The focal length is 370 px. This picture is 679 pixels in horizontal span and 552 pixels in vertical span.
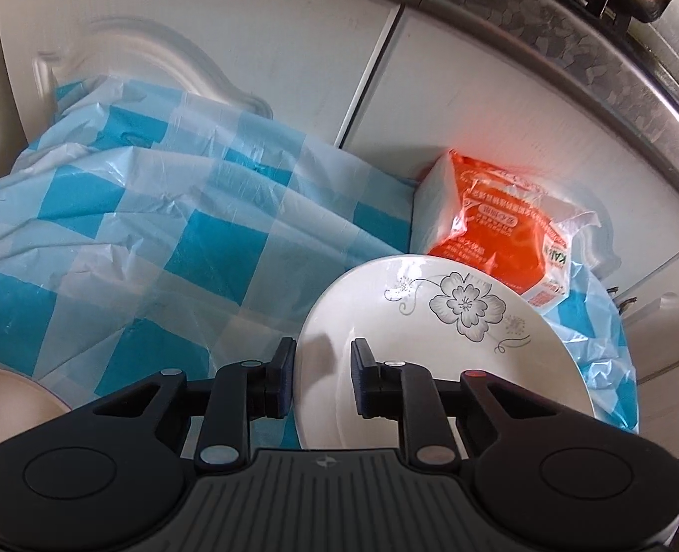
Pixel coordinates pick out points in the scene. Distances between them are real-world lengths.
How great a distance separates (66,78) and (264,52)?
23.3cm

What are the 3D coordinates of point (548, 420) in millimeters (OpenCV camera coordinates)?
(45, 32, 66)

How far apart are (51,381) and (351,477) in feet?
0.61

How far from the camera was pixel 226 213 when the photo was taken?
0.789ft

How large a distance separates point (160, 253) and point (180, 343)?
0.06 meters

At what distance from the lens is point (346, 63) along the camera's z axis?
0.23 metres

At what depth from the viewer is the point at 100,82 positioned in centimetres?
25.3

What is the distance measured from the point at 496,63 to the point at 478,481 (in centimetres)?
25.0

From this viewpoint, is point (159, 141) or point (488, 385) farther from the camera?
point (159, 141)

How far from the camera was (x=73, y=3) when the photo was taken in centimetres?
19.2

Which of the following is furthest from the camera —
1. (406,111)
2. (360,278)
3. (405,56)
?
(406,111)

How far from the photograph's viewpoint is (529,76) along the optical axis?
20.6 centimetres

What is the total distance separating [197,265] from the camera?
8.63 inches

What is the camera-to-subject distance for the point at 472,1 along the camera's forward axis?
0.525 ft

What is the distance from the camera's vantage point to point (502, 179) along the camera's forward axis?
244 mm

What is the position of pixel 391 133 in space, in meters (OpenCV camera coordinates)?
(0.041, -0.112, 0.275)

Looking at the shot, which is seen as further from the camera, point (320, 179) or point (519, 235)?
point (320, 179)

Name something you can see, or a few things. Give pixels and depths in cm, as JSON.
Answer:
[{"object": "blue checked plastic sheet", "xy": [151, 242], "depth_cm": 21.6}]
